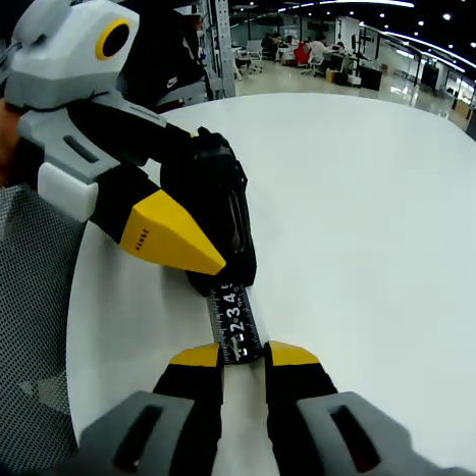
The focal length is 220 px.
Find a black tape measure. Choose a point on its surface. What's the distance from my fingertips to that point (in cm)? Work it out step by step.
Where the fingertips would meet: at (252, 340), depth: about 12.5 cm
Black tape measure: at (232, 318), depth: about 11.9 cm
Ahead = object depth - fingertip depth = 11.9 - 12.5 = -0.6 cm
Right of the fingertips: about -1.1 cm
Down from the fingertips: about -1.7 cm
Distance = sqrt(ahead^2 + right^2 + down^2) = sqrt((-0.6)^2 + (-1.1)^2 + (-1.7)^2) = 2.1 cm
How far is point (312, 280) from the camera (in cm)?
14.8
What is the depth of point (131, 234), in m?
0.084
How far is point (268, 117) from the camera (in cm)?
32.0
